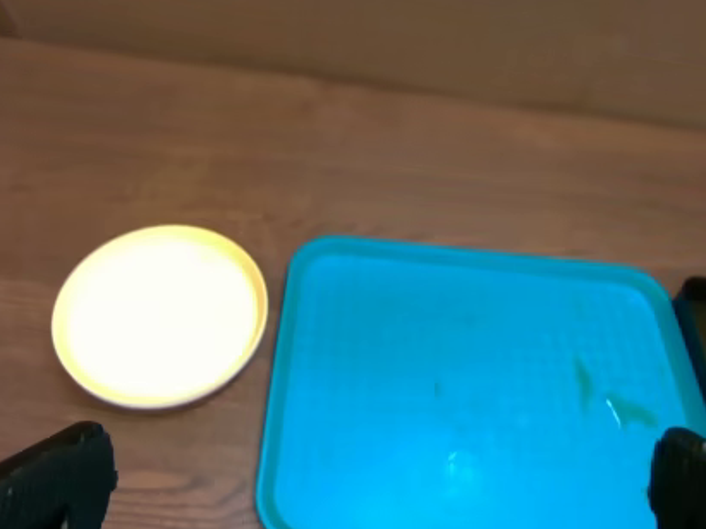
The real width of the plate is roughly 18.3 centimeters.
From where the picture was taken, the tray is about 53.1 centimeters away.
